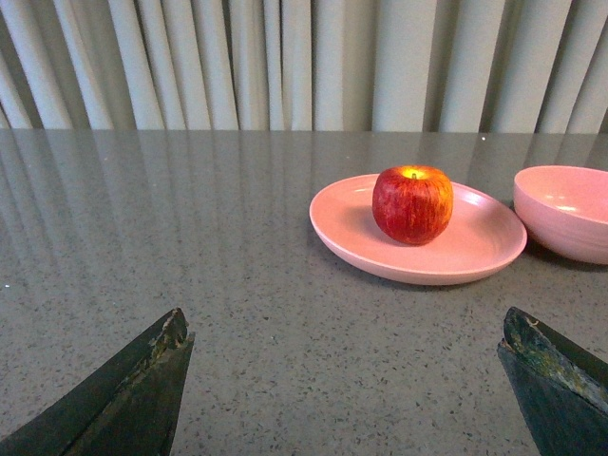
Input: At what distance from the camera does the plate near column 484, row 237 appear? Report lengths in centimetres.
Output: Approx. 36.0 cm.
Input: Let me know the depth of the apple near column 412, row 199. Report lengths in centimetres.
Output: Approx. 31.2 cm.
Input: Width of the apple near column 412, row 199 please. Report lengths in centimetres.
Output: Approx. 6.7 cm.
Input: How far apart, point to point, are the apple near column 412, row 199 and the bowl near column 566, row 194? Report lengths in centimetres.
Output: Approx. 20.2 cm.
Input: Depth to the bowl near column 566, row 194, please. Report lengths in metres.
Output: Approx. 0.392 m.
